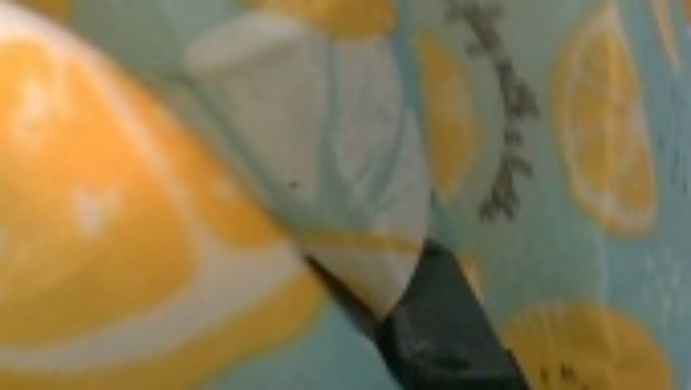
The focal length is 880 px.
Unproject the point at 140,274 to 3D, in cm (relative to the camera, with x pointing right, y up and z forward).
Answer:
(-1.4, -0.5, 5.7)

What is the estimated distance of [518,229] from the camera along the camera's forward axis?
133 mm

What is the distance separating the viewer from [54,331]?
2.20 inches

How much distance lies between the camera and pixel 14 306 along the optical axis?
55 millimetres

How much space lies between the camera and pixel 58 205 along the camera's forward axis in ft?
0.185

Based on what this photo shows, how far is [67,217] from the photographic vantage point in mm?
56

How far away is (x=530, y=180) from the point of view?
134 mm

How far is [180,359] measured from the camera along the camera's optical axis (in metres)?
0.059

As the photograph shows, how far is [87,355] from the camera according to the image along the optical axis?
5.7 centimetres

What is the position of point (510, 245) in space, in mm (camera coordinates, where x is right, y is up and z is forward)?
(24, -8, 132)

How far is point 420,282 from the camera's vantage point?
9.7 cm
